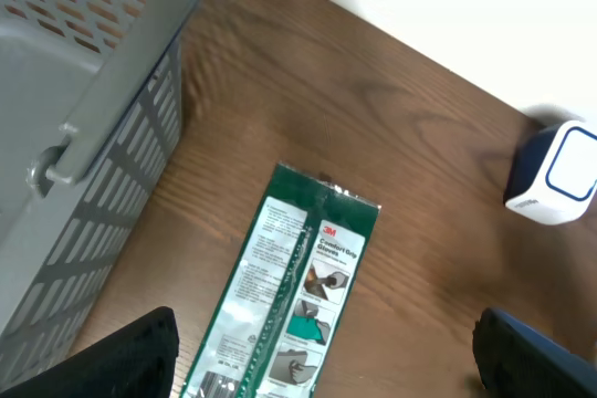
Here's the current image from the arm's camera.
Relative to the gripper, how far over to the left or right is the grey basket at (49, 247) (cm)? Reply in plain English.

10.5 cm left.

Relative to the gripper, how far over to the left or right is the green packet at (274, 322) (cm)? Reply in plain English.

5.5 cm left.

How far forward of the tool tip is the green packet, along the tool axis (cm)? Reply in plain English.

22.5 cm more.

In the approach direction, what's the distance between the fingertips and the grey basket (cm)? Reply in plain English.

About 4.3 cm.

